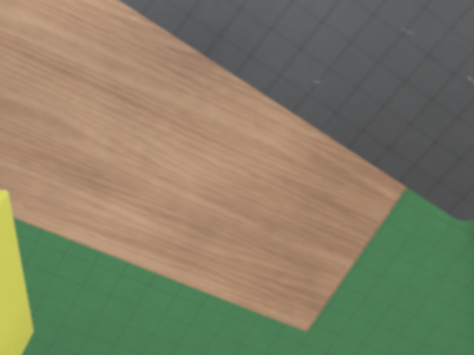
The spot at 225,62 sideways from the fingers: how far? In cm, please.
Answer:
Left 8 centimetres.
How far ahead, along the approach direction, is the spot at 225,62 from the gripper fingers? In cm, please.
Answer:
About 41 centimetres.
